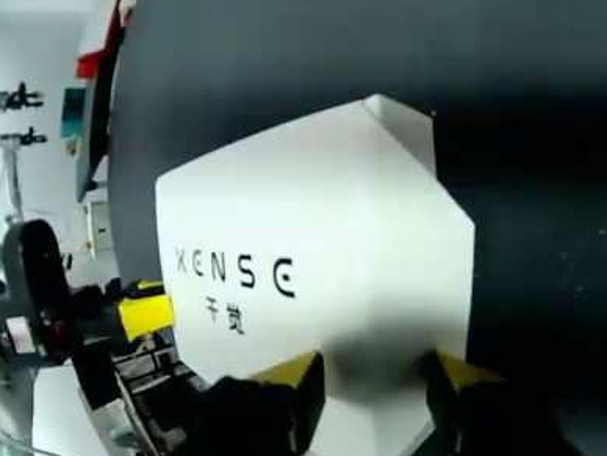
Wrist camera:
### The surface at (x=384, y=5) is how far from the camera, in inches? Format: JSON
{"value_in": 5.0}

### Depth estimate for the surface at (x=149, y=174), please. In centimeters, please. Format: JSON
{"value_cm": 38.8}

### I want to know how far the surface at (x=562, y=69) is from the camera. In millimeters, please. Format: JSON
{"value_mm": 77}

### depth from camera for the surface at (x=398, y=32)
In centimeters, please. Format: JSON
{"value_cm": 12.4}

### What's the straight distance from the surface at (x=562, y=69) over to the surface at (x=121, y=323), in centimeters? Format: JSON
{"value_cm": 27.5}

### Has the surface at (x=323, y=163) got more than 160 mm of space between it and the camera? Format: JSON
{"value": false}

